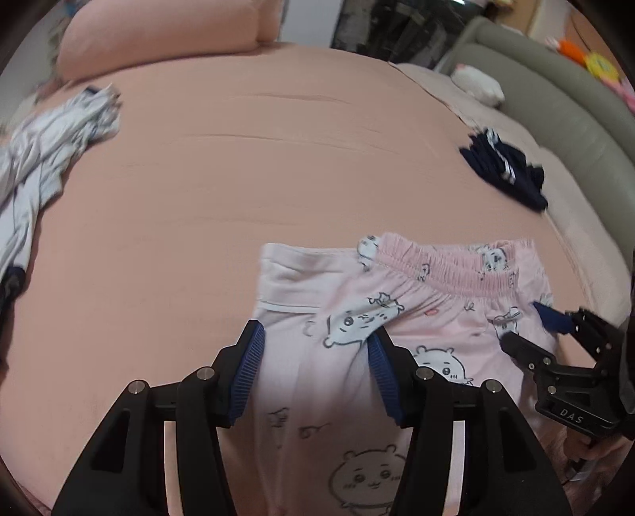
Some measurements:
- the spot at pixel (x=445, y=291) z-depth (cm): 14.2
- camera depth of the spot at pixel (x=324, y=325) (cm): 11.9
- estimated depth of the spot at pixel (x=185, y=179) (cm): 17.4
